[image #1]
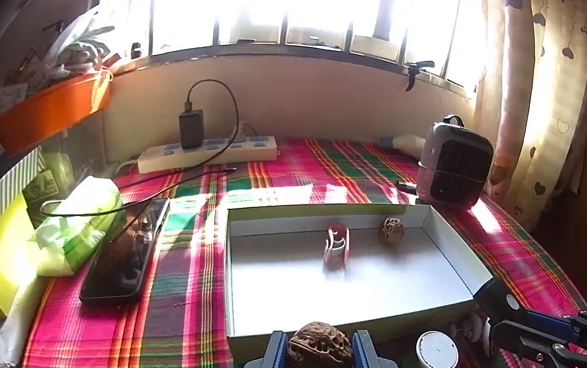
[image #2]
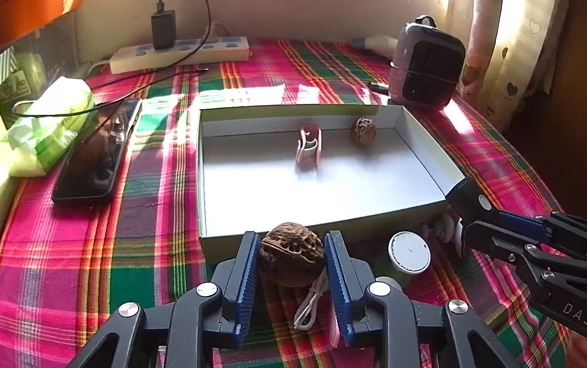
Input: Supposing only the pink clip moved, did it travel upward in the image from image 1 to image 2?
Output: Yes
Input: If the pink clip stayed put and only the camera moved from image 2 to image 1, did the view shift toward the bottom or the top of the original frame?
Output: The top
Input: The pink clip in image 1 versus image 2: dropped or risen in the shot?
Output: Dropped
